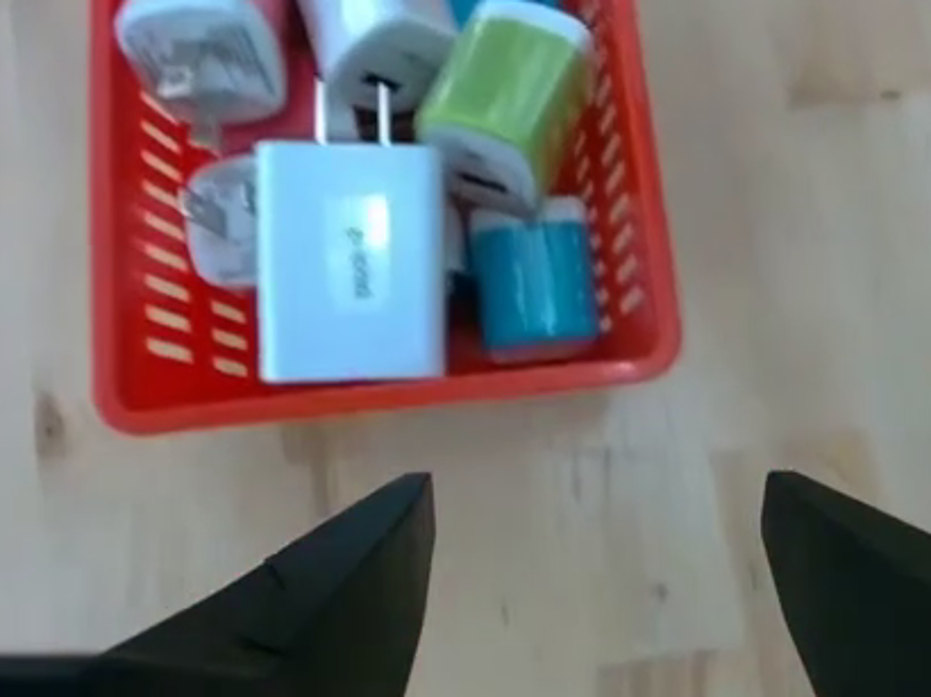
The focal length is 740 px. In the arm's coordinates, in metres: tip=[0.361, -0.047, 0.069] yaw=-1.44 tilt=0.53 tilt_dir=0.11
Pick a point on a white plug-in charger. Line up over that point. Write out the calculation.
White plug-in charger: at (353, 196)
Spot straight below the gripper: (576, 500)
Error right in the image ≈ -0.044 m
Error up in the image ≈ 0.055 m
Image right, in the arm's axes = (cos(yaw), sin(yaw)) = (cos(-1.44), sin(-1.44)) = (0.130, -0.991)
Image up, in the arm's axes = (-sin(yaw), cos(yaw)) = (0.991, 0.130)
Move = error right * image right + error up * image up = -0.044 * (0.130, -0.991) + 0.055 * (0.991, 0.130) = (0.049, 0.051) m
Goal = tip + move = (0.361, -0.047) + (0.049, 0.051) = (0.410, 0.004) m
Distance to move = sqrt(0.049^2 + 0.051^2) = 0.071 m
Lined up before moving (within 0.02 m)? 0.071 >= 0.02, so no
